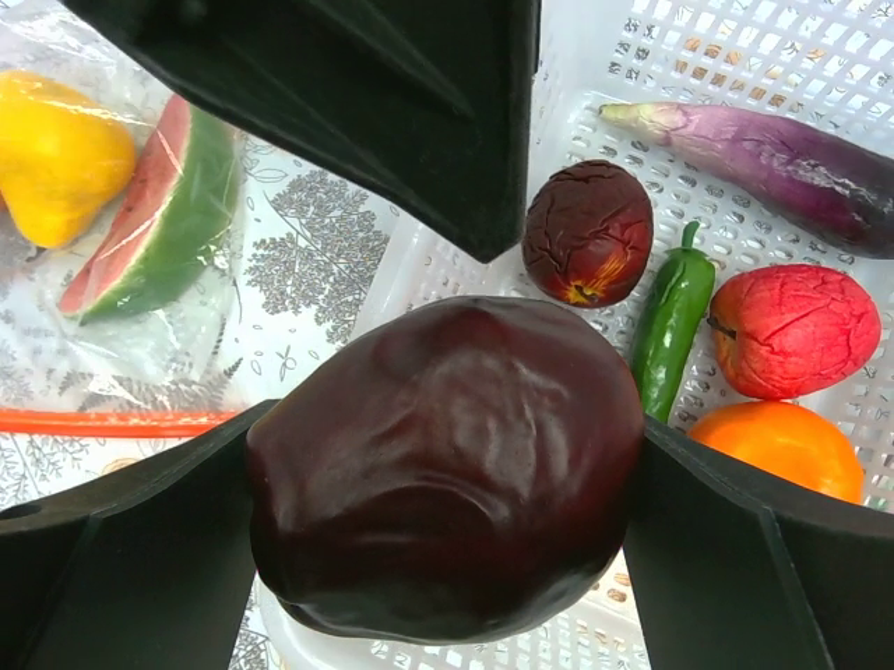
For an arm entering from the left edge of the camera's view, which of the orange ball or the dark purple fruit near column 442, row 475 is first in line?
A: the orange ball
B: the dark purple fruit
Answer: B
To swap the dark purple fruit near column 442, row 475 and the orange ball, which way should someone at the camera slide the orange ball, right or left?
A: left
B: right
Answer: A
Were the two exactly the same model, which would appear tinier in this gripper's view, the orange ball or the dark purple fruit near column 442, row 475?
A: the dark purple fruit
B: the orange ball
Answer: B
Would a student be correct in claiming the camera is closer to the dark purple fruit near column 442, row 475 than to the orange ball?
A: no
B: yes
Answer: B
